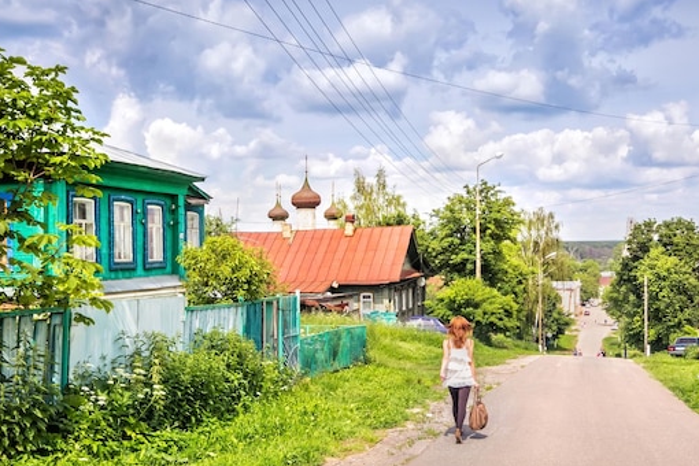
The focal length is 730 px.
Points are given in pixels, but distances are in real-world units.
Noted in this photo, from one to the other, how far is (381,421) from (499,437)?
2080 mm

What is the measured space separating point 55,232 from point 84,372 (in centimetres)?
863

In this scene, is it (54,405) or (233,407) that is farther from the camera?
(233,407)

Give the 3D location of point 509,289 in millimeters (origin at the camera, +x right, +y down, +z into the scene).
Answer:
(10960, 3908, 50009)

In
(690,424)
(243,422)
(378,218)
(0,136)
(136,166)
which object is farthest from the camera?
(378,218)

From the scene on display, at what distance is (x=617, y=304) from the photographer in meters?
74.3

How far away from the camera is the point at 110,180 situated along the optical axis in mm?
18435

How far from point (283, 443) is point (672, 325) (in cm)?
5728

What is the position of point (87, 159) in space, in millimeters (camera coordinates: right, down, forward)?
(-3215, -896, 9080)

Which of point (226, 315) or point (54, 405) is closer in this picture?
point (54, 405)

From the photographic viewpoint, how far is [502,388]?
694 inches

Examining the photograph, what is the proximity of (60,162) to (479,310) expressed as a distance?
106 feet

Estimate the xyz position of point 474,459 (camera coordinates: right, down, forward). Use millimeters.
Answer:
(1562, 2826, 9029)

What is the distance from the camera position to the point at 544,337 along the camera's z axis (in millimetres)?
77684

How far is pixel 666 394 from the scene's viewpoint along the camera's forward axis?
1730 centimetres

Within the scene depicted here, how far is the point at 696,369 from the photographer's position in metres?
25.0

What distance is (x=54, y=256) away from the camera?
8.87 meters

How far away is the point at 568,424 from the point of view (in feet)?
38.9

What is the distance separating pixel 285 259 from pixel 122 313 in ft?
112

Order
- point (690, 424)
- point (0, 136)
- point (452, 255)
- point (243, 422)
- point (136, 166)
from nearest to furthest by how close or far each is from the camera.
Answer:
point (0, 136), point (243, 422), point (690, 424), point (136, 166), point (452, 255)

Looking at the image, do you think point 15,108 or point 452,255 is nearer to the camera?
point 15,108

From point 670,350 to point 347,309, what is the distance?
2618 centimetres

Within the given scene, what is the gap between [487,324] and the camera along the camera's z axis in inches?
1573
